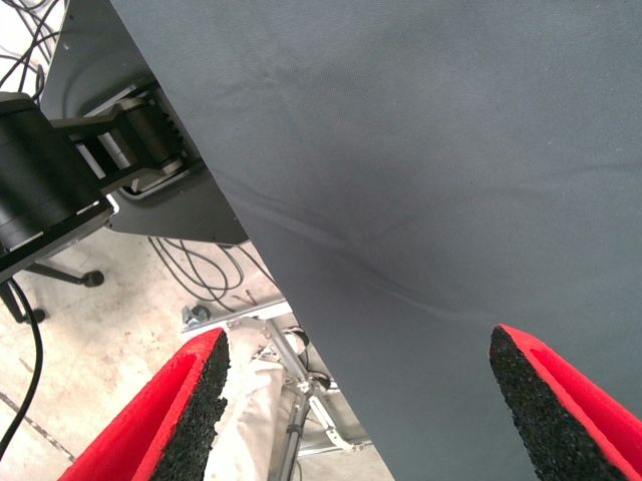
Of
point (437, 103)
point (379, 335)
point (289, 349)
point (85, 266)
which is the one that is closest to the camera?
point (437, 103)

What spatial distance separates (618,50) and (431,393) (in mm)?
255

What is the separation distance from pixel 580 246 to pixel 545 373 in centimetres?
20.1

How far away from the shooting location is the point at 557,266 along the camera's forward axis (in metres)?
0.246

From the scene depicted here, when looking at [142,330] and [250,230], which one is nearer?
[250,230]

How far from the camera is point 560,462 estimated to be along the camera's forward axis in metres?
0.069

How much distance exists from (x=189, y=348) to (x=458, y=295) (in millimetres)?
220

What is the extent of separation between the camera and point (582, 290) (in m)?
0.251

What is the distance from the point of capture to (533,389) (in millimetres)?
78

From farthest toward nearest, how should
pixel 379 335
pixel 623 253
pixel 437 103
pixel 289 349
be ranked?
pixel 289 349, pixel 379 335, pixel 623 253, pixel 437 103

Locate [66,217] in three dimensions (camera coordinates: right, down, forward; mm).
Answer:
(-311, -36, 463)

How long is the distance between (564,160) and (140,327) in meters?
1.930

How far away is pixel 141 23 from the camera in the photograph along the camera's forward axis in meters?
0.217

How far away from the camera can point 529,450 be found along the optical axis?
8.0 cm

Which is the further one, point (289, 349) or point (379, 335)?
point (289, 349)

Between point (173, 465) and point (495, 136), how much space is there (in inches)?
8.63

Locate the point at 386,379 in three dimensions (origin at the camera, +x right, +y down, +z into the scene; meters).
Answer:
(0.051, 0.106, 0.312)

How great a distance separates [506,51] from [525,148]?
0.053m

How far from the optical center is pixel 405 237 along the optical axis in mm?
254

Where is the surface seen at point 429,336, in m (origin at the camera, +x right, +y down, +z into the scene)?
(0.079, 0.065, 0.286)

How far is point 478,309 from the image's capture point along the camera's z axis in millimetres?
270

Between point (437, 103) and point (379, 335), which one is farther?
point (379, 335)

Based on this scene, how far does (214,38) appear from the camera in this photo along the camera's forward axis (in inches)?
8.48
